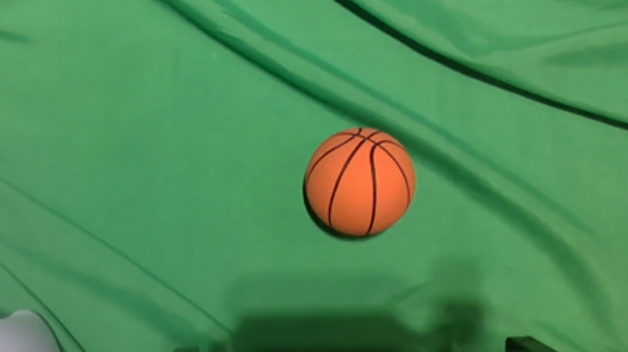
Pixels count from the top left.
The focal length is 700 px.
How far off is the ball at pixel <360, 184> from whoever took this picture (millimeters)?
368
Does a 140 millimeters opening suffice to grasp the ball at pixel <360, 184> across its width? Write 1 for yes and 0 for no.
1
